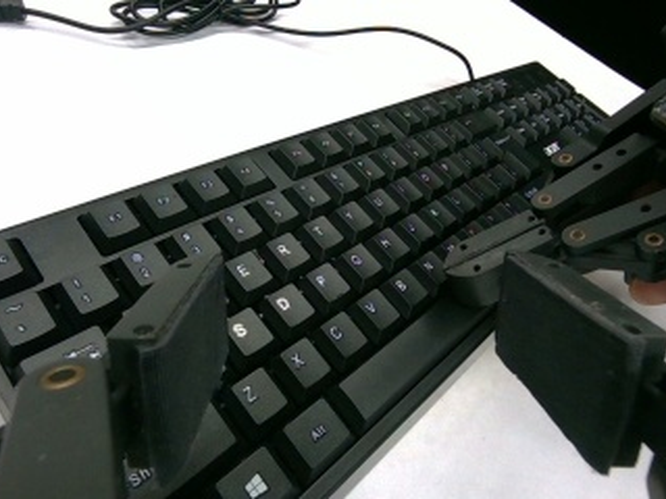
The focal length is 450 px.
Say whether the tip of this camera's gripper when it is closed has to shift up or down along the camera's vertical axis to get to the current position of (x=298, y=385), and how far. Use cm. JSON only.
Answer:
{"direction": "down", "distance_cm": 3.6}

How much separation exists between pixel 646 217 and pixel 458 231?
0.078 meters

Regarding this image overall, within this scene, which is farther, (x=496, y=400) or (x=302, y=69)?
(x=302, y=69)

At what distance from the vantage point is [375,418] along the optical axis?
14.9 centimetres

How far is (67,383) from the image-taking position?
6.3 cm

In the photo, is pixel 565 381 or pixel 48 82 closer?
pixel 565 381

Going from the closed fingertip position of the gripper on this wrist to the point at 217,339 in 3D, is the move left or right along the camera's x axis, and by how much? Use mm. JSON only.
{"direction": "left", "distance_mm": 32}

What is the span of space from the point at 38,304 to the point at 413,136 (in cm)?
19.9

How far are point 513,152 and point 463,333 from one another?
0.475ft

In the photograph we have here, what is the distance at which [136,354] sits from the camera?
6.5 cm

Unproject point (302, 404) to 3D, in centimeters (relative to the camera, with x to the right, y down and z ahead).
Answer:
(-1.0, 5.0, 14.5)

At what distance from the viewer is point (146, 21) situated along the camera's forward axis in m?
0.256

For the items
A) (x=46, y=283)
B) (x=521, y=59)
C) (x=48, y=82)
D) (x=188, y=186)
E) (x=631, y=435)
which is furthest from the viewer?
(x=521, y=59)

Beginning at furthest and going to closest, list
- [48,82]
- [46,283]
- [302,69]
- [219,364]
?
[302,69]
[48,82]
[46,283]
[219,364]

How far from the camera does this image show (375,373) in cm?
15.7

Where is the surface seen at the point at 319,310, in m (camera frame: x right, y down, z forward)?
(-0.005, 0.023, 0.167)

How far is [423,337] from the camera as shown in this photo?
6.82 inches

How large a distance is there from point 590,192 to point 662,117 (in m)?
0.039

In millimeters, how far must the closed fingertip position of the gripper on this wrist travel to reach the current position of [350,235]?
79

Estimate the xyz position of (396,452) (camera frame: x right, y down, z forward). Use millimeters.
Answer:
(23, 73, 161)

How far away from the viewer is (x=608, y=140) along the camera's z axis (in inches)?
7.45

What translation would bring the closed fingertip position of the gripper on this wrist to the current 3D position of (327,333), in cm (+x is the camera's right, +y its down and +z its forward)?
(-1.0, 2.2, 4.5)

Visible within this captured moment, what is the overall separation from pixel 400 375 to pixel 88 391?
0.382 ft

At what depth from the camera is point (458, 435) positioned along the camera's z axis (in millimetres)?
173

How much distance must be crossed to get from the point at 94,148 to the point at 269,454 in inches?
6.13

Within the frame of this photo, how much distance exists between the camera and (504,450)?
0.175m

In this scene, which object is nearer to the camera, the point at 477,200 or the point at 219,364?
the point at 219,364
